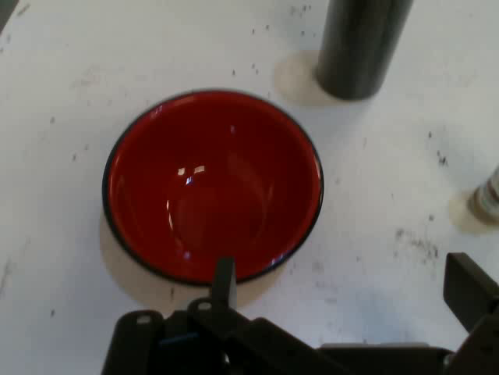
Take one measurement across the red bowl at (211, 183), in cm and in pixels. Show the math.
Actual size ≈ 15.5 cm
Edge pixels: (103, 187), (322, 187)
Size in pixels = 322 - 103 = 219 px
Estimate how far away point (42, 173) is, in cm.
40.6
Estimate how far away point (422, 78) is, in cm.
45.3
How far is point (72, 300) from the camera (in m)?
0.356
